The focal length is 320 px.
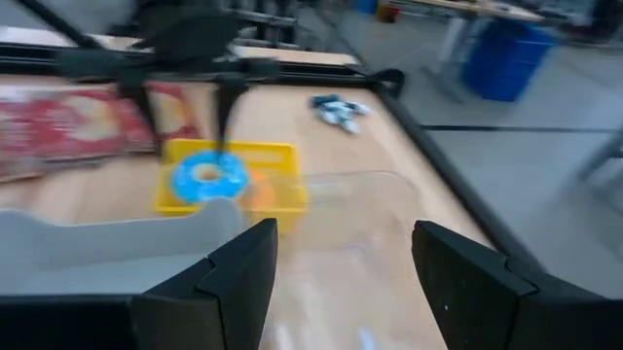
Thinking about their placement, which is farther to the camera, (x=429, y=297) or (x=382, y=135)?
(x=382, y=135)

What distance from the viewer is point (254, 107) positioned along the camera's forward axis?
0.556m

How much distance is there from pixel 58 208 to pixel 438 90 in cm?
297.9

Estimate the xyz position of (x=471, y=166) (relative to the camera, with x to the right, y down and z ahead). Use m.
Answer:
(1.043, -0.064, 2.058)

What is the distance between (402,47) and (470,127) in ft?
5.119

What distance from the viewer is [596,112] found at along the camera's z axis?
3195 mm

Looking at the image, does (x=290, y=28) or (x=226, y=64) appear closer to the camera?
(x=226, y=64)

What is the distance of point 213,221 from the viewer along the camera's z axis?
0.294 m

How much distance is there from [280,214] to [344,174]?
0.166 meters

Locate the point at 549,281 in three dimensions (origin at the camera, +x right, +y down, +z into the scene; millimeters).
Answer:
(48, 21, 63)

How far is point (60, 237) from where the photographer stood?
266 mm

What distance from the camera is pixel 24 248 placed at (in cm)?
25.8

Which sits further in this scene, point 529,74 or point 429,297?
point 529,74

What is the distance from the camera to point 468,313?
0.240 ft

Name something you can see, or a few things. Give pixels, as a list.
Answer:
- clear container (351, 219)

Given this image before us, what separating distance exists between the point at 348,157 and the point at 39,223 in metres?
0.383

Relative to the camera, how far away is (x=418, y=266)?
0.099m

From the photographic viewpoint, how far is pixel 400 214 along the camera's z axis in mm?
431
